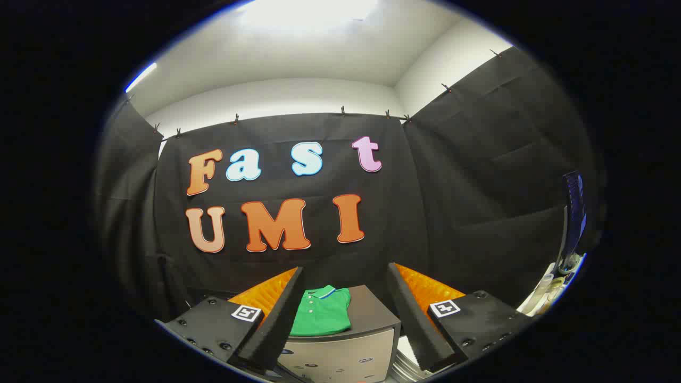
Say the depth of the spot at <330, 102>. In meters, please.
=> Roughly 1.563 m from the viewpoint.
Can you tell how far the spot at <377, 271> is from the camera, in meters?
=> Depth: 0.996 m.
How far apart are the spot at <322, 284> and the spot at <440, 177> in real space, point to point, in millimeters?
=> Around 1089 mm.
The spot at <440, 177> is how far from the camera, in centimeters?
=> About 102.5 cm.
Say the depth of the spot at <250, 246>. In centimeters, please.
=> Estimated at 84.1 cm.
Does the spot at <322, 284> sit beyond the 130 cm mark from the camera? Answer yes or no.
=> no
